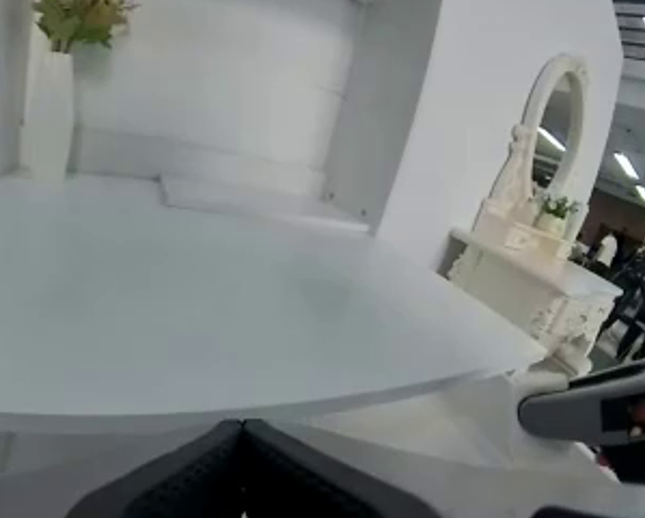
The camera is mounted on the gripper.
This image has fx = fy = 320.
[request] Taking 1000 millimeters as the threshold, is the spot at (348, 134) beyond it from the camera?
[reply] No
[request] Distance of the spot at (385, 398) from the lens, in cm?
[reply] 22.8
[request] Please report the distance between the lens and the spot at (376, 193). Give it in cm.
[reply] 67.6
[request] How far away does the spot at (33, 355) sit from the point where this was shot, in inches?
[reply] 5.2
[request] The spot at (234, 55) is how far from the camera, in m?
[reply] 0.601
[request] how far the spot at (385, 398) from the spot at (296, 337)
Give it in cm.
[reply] 7.9
